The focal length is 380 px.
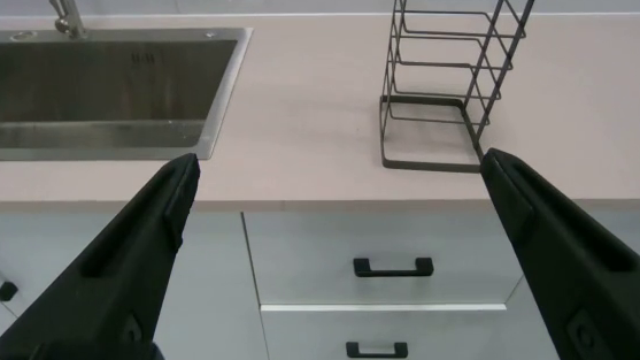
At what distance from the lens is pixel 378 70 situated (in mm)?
636

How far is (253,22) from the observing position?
0.814m

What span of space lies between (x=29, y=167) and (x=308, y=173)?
0.329 m

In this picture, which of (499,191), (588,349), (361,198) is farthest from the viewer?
(361,198)

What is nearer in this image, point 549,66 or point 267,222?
point 267,222

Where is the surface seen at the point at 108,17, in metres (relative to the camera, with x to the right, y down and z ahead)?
(-0.470, -0.360, 0.836)

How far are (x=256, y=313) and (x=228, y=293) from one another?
0.211ft

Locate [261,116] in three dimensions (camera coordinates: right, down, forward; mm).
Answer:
(-81, -87, 523)

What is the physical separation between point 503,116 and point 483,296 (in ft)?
0.863

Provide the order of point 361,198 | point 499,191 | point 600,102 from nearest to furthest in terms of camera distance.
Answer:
point 499,191, point 361,198, point 600,102

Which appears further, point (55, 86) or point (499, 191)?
point (55, 86)

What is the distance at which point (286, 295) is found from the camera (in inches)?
21.23

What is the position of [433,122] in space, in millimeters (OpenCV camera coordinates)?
(154, -77, 511)

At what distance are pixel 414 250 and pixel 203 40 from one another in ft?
1.837

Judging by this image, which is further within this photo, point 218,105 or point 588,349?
point 218,105

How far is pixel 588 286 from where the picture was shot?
0.255 ft

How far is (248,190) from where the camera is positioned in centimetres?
40.7

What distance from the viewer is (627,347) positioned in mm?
67

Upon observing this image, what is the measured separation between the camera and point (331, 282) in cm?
52.3

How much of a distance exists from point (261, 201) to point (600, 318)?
344mm

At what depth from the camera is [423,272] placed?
19.06 inches

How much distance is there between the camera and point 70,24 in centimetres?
71.6

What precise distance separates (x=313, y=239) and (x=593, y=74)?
58.1 cm
